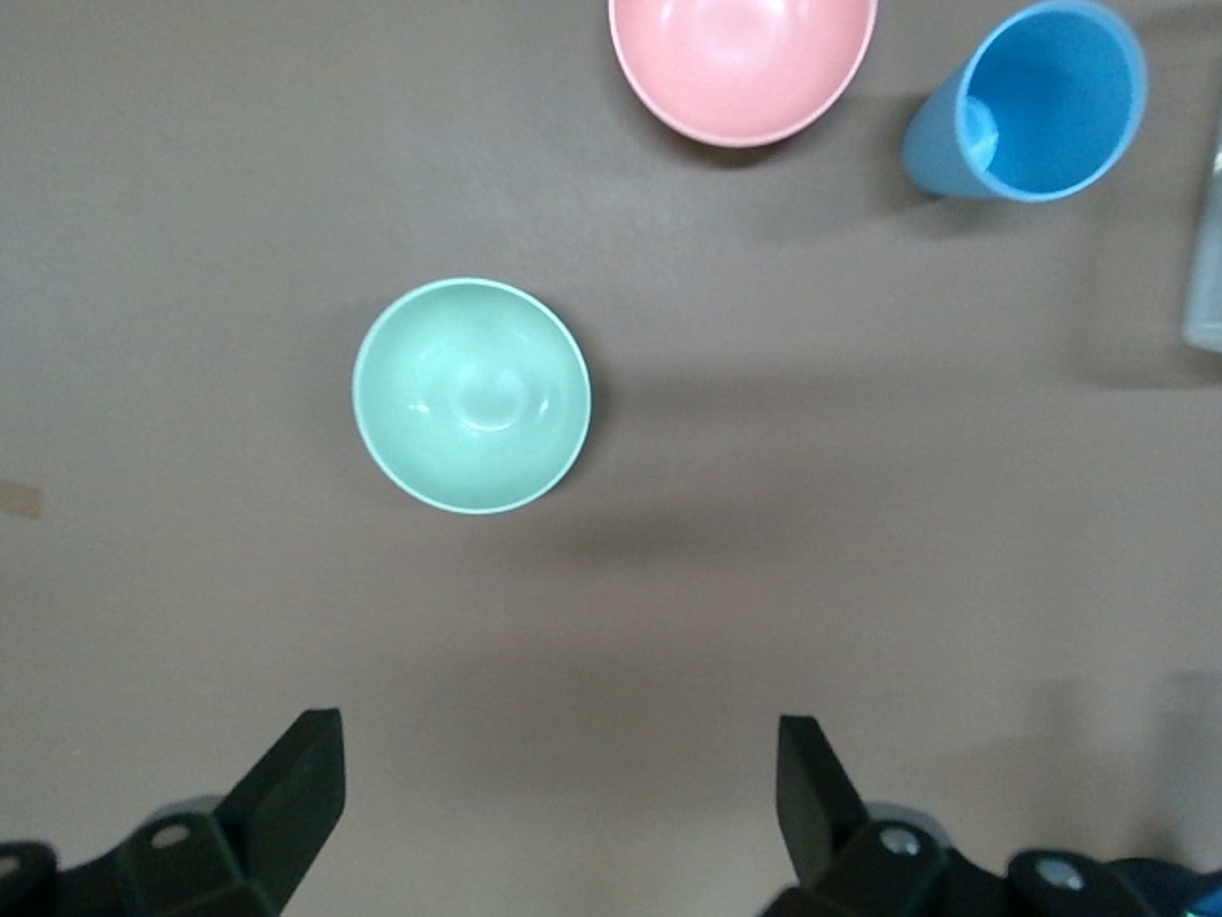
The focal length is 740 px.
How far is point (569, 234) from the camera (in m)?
0.452
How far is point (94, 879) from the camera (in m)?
0.102
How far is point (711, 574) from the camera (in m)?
0.501
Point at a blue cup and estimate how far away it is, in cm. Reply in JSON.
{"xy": [1041, 109], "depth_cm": 39.0}
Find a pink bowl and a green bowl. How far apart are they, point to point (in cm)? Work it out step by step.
Pink bowl: pixel (736, 71), depth ~ 41.6 cm
Green bowl: pixel (468, 377), depth ~ 45.8 cm
Gap across the image ~ 23.2 cm
Depth gap = 45.8 - 41.6 = 4.2 cm
Total distance = sqrt(gap across the image**2 + depth gap**2) = sqrt(23.2**2 + 4.2**2) = 23.6 cm
